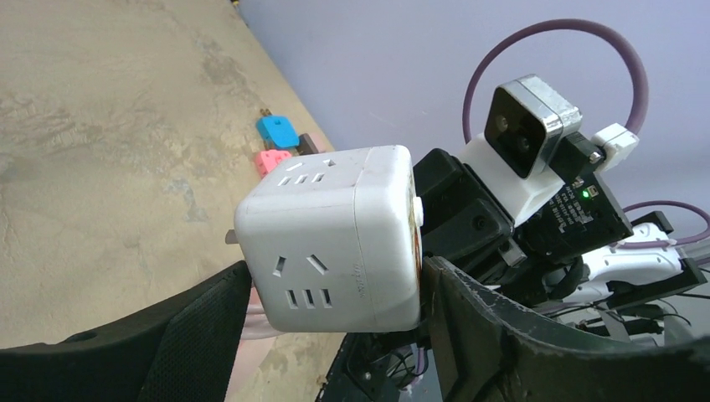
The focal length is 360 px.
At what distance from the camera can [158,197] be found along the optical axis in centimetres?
36.8

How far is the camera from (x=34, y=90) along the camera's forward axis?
0.318 meters

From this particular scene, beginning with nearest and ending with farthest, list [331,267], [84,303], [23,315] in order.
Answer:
[331,267] → [23,315] → [84,303]

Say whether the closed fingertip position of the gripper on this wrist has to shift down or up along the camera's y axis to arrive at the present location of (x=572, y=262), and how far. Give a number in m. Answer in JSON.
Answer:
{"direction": "down", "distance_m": 0.027}

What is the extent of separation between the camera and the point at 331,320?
0.419 feet

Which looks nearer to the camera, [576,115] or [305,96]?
[576,115]

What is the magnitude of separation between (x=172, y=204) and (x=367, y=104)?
43.0 centimetres

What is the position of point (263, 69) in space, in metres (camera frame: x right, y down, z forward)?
(-0.170, -0.234, 0.626)

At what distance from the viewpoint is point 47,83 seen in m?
0.330

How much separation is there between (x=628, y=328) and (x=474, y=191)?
19.75 inches

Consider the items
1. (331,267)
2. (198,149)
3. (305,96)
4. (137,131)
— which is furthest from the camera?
(305,96)

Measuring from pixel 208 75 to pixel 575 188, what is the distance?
1.582 ft

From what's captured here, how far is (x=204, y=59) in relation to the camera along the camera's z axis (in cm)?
51.9

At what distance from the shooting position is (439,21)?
599 millimetres

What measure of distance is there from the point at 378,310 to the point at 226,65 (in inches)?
21.22

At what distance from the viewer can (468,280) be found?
12.1cm

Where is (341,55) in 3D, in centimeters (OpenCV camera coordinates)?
(-3.7, -27.9, 67.4)

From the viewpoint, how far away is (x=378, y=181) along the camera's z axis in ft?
0.374

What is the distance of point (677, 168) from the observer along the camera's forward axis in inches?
22.47

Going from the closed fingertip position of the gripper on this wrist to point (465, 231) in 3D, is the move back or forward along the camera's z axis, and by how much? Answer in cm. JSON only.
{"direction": "forward", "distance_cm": 3.7}

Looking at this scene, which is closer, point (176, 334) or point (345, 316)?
point (176, 334)

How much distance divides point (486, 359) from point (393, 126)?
24.96 inches

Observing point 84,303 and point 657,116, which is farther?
point 657,116

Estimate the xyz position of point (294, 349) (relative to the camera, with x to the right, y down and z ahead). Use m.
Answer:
(-0.078, 0.170, 0.418)

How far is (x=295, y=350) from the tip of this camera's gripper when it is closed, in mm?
316

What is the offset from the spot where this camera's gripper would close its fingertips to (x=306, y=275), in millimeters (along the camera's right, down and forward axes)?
(-10, 0, -26)

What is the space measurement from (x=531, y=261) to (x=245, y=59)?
1.780ft
